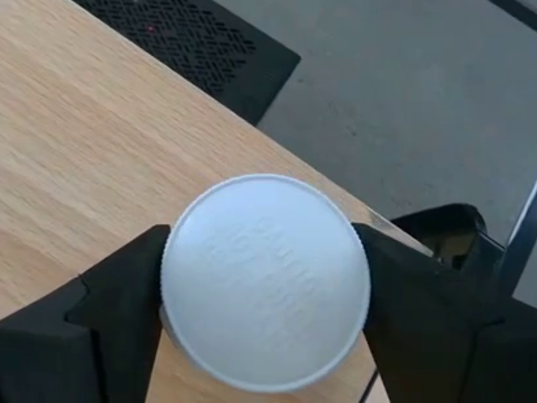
1. For this image, determine the depth of the white-capped orange bottle seen at [262, 282]. Answer in millimetres.
82 mm
